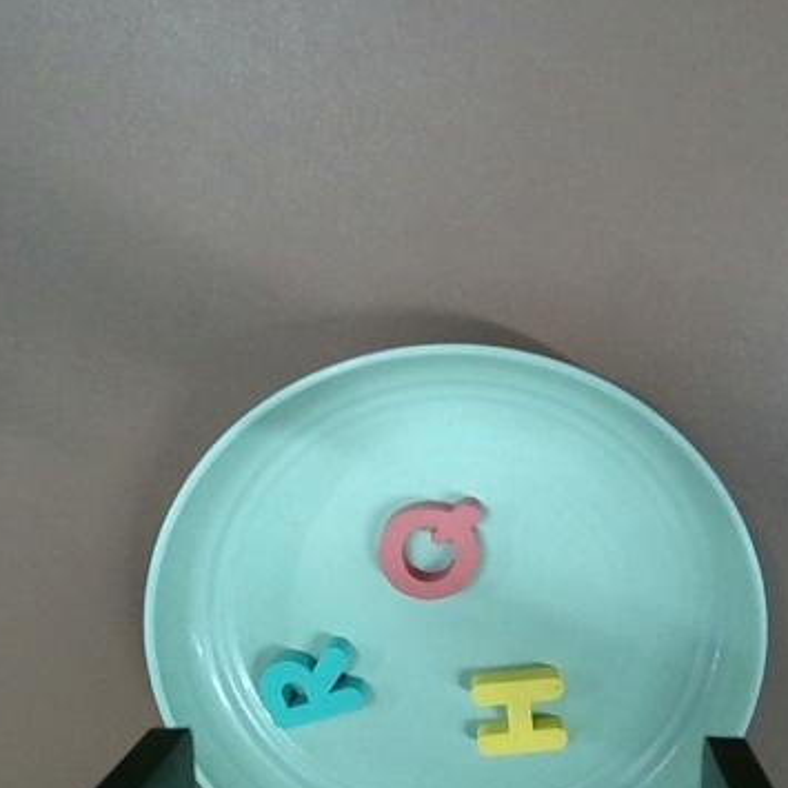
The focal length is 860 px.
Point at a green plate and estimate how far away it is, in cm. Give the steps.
Position in the image: (618, 576)
Endpoints: (147, 625), (764, 625)
Apparent size = 764 − 147 = 617 px
Actual size ≈ 19.7 cm
Distance from the camera = focal length × actual size ÷ apparent size = 860 × 19.7 ÷ 617 = 27.5 cm
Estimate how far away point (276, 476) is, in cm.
27.8
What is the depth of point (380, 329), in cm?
27.4
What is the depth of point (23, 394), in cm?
27.8
